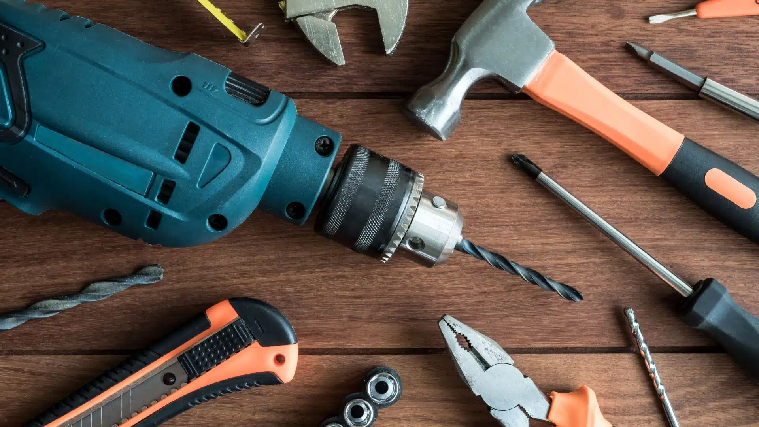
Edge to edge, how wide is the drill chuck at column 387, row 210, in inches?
1.7 in
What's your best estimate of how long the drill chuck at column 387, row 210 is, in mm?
62 mm
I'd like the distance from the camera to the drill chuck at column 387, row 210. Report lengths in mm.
317 mm
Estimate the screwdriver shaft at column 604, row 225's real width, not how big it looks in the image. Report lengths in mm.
5 mm
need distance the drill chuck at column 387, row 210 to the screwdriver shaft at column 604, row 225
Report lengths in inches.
4.3 in
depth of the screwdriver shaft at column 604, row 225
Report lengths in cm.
34.5 cm
